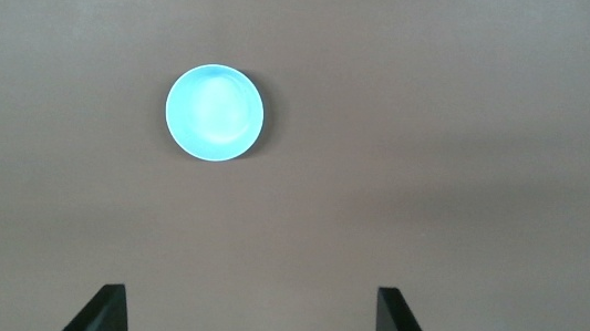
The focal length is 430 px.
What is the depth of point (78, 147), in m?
0.58
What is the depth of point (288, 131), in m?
0.57
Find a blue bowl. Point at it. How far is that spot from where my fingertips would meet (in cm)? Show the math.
Where the fingertips would meet: at (255, 297), depth ≈ 16.4 cm
Blue bowl: at (213, 105), depth ≈ 56.1 cm
Forward = object depth - fingertip depth = 56.1 - 16.4 = 39.7 cm
Right of the fingertips ≈ -8.2 cm
Down from the fingertips ≈ -10.6 cm
Straight-line distance = sqrt(forward^2 + right^2 + down^2) = sqrt(39.7^2 + (-8.2)^2 + (-10.6)^2) = 41.9 cm
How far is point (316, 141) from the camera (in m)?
0.57
